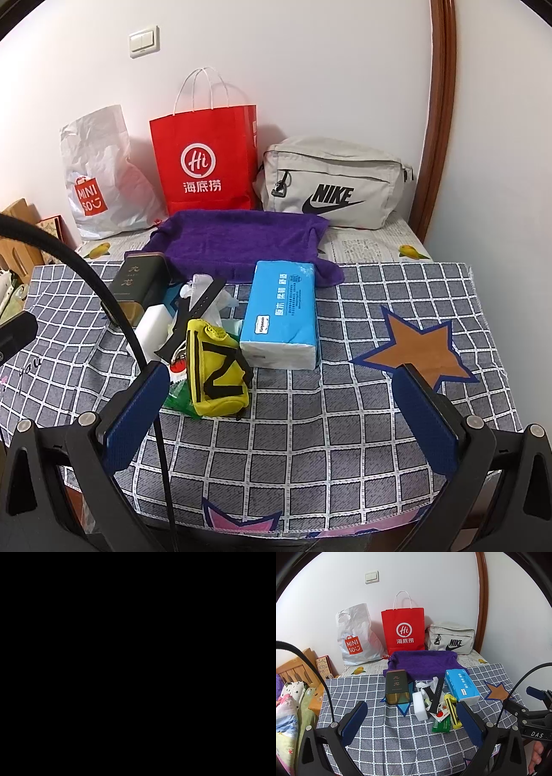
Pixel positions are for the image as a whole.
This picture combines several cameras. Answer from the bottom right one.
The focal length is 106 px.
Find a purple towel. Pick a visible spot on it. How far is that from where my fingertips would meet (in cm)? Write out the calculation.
Where the fingertips would meet: at (412, 699), depth ≈ 13.1 cm
Purple towel: at (424, 662), depth ≈ 55.4 cm
Forward = object depth - fingertip depth = 55.4 - 13.1 = 42.3 cm
Right of the fingertips ≈ 6.6 cm
Down from the fingertips ≈ -8.3 cm
Total distance = √(forward² + right² + down²) = √(42.3² + 6.6² + (-8.3)²) = 43.6 cm
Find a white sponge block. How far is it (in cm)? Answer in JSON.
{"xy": [420, 708], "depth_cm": 28.0}
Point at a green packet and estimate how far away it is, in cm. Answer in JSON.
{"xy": [441, 724], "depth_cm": 28.3}
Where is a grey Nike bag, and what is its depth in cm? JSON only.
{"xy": [450, 638], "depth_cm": 57.8}
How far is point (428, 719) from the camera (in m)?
0.300
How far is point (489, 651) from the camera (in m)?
0.673
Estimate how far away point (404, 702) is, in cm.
36.1
